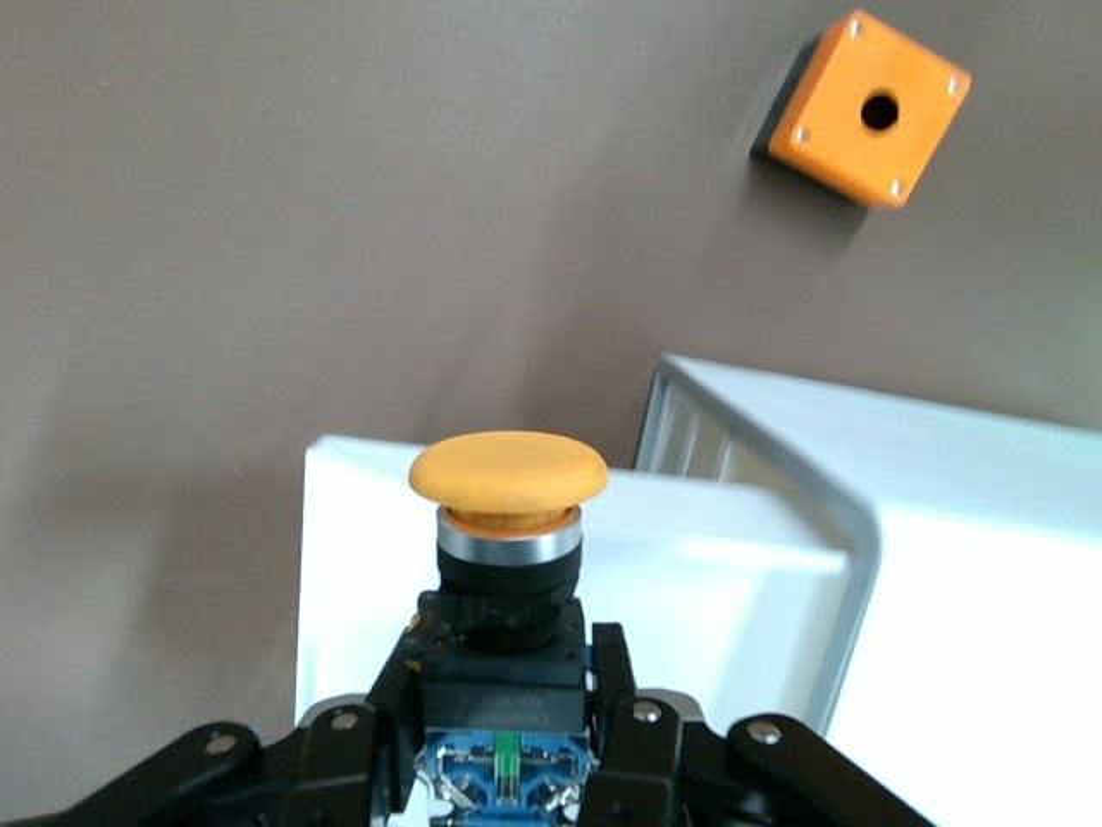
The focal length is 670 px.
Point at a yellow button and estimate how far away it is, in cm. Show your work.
Position in the image: (503, 481)
Opposite edges: (410, 482), (605, 482)
Size in pixels = 605 - 410 = 195 px
Physical size ~ 3.8 cm
Depth = focal length * physical size / size in pixels = 670 * 3.8 / 195 = 13.1 cm
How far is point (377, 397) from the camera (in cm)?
44.8
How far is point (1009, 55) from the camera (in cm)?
41.2
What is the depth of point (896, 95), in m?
0.357
